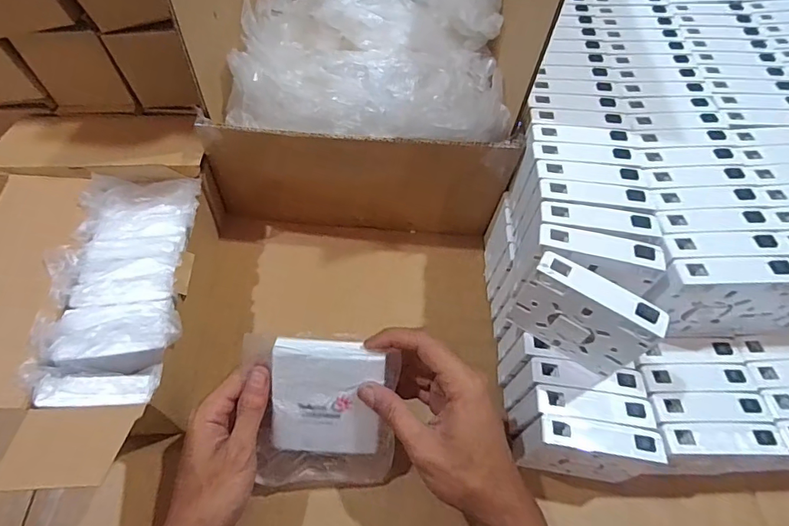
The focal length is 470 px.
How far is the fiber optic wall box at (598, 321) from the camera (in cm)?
34.8
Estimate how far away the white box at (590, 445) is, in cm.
37.1
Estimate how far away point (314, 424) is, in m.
0.362
